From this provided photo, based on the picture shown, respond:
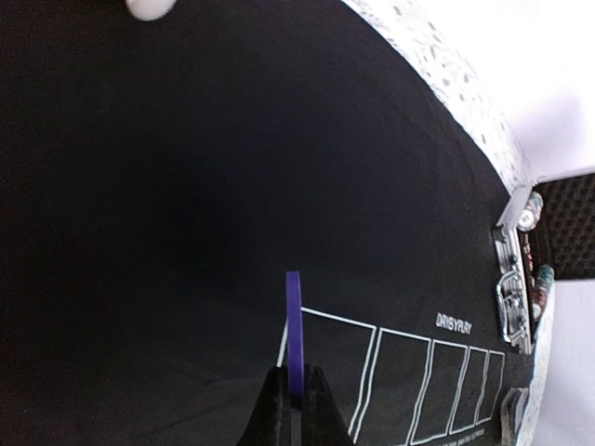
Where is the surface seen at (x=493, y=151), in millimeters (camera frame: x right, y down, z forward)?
(295, -101, 402)

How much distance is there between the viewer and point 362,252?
198mm

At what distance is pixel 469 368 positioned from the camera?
0.906 feet

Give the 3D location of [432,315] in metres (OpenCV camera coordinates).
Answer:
(0.115, 0.080, 0.239)

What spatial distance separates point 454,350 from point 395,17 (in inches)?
13.94

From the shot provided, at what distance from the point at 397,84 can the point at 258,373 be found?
9.98 inches

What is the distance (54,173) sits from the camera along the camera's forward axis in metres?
0.103

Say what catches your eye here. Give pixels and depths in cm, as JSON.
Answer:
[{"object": "purple disc", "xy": [294, 321], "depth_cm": 8.1}]

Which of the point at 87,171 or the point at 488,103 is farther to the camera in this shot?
the point at 488,103

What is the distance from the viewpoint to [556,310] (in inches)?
26.32

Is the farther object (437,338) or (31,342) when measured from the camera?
(437,338)

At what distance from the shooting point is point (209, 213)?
0.467 ft

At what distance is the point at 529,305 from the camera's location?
13.22 inches

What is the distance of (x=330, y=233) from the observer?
0.184 m

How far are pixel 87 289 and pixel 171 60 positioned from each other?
0.115 m

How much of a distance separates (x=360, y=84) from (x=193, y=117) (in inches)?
5.46

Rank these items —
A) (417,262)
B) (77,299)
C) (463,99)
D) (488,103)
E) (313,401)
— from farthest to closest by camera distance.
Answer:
(488,103), (463,99), (417,262), (77,299), (313,401)

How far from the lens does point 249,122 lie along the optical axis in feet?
0.531
